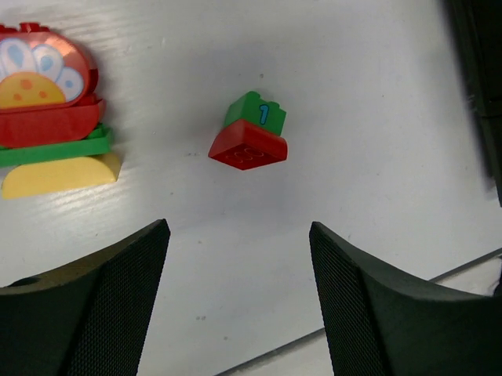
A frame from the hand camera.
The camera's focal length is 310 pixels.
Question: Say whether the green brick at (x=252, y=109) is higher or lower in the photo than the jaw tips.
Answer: higher

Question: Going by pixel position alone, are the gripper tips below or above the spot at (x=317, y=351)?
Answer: above

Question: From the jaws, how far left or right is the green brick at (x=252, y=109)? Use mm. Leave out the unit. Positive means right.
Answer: 6

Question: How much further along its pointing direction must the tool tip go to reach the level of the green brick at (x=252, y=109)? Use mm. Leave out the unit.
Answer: 86

